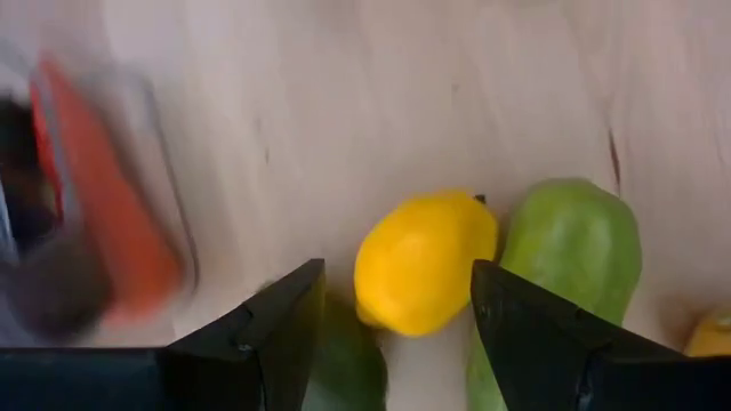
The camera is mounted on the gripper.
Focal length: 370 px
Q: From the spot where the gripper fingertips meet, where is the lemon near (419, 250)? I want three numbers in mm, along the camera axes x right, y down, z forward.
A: (9, -4, 27)
